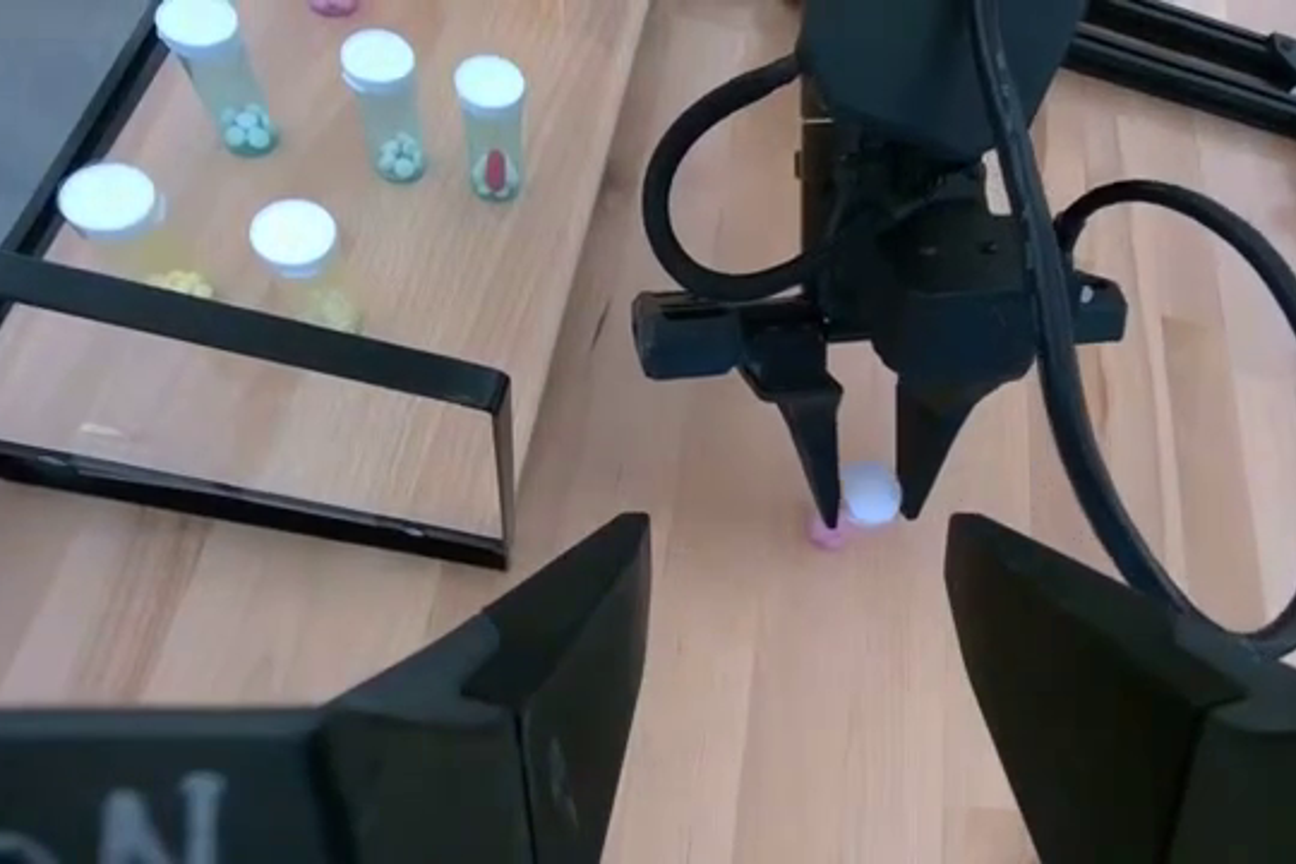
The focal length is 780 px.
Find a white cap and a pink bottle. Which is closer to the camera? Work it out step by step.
White cap: at (289, 226), depth ≈ 26.2 cm
Pink bottle: at (870, 488), depth ≈ 32.7 cm
Comparison: 26.2 < 32.7
Closer: white cap
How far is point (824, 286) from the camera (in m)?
0.265
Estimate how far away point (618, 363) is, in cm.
39.2
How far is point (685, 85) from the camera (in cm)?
47.1
